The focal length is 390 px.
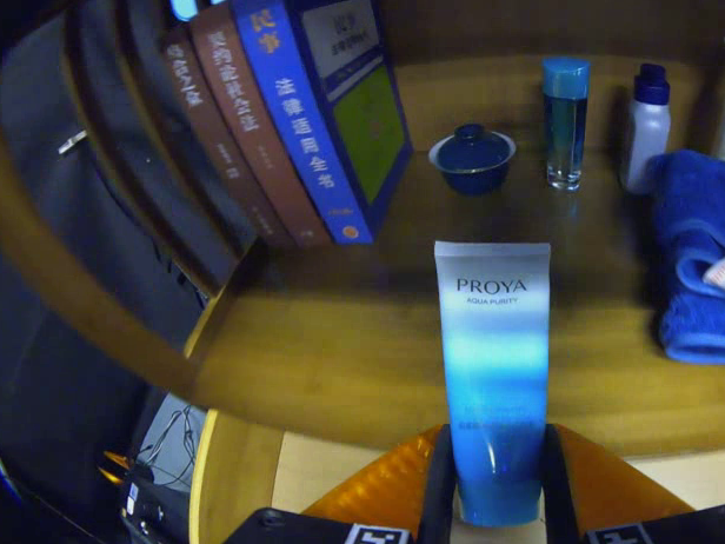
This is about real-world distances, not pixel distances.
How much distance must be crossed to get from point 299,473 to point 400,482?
11.47 inches

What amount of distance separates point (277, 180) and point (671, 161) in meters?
0.301

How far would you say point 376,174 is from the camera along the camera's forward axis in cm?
34.6

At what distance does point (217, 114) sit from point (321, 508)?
0.292m

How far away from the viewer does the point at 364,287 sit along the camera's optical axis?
0.307 metres

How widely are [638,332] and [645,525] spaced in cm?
18.6

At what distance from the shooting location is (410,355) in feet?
0.811

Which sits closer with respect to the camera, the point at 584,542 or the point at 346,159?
the point at 584,542

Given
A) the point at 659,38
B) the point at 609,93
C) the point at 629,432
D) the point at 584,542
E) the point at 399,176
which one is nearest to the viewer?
the point at 584,542

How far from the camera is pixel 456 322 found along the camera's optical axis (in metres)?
0.120

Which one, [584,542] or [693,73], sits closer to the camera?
[584,542]

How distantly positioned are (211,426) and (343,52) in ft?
1.169

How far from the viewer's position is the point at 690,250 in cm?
14.4

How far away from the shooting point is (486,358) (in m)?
0.116

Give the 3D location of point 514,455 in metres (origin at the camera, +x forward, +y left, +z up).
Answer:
(0.110, -0.047, -0.073)

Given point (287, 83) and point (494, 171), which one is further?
point (494, 171)

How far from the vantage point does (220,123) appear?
27.1cm

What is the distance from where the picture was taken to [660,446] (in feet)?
0.453

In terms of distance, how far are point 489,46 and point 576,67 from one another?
4.92 inches

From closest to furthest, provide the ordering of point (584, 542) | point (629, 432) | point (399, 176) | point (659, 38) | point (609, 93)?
point (584, 542), point (629, 432), point (659, 38), point (609, 93), point (399, 176)

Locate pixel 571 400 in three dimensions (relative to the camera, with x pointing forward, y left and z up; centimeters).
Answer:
(18.2, -11.2, -8.5)

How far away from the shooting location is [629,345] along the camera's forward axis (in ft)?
0.617

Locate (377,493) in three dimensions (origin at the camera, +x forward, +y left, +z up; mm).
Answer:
(90, 2, -69)
